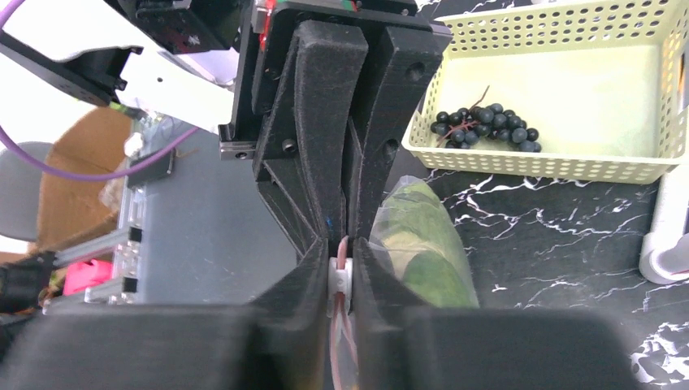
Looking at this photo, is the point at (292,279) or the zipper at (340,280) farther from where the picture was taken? zipper at (340,280)
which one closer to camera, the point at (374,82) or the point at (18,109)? point at (374,82)
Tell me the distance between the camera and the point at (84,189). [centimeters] 118.7
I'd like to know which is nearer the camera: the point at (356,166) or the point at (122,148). point at (356,166)
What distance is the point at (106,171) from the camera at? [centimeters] 127.1
